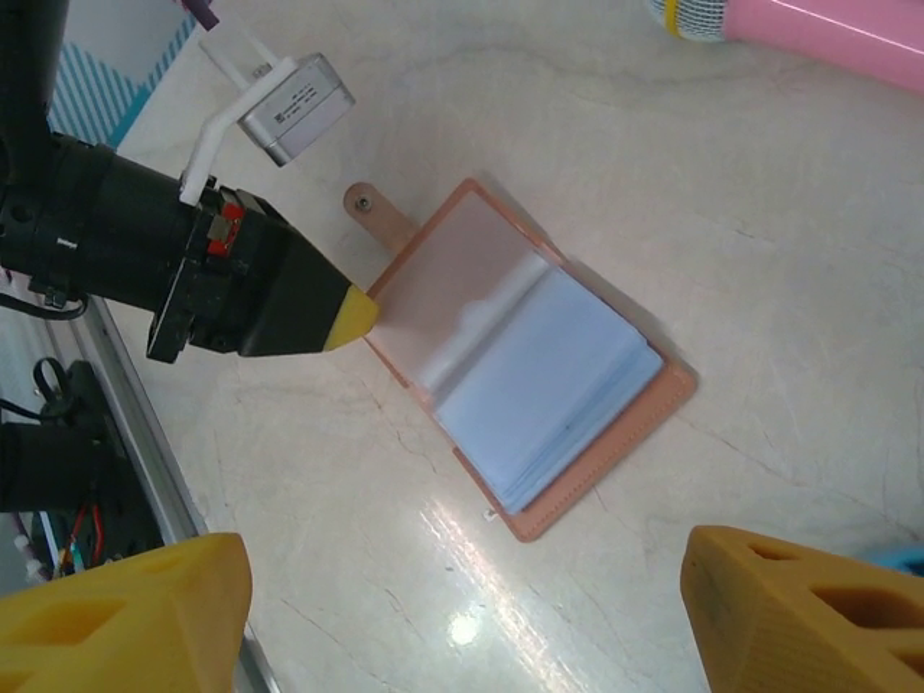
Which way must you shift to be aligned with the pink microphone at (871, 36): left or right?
Right, no doubt.

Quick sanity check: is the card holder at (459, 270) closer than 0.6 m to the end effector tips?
Yes.

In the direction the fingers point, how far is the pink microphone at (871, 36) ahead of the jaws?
Estimated 6.5 in.

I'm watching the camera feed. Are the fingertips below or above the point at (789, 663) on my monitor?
In the image, the fingertips are above the point at (789, 663).

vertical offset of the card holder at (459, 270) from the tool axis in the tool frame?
You'd move 1.0 in down.

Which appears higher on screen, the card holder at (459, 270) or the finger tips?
The card holder at (459, 270) is higher in the photo.

